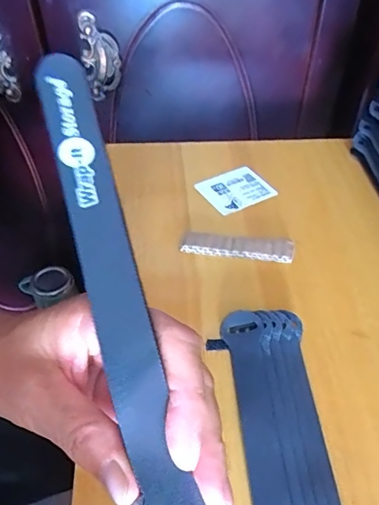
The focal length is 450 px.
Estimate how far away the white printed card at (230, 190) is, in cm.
39.9
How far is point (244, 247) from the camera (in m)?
0.342
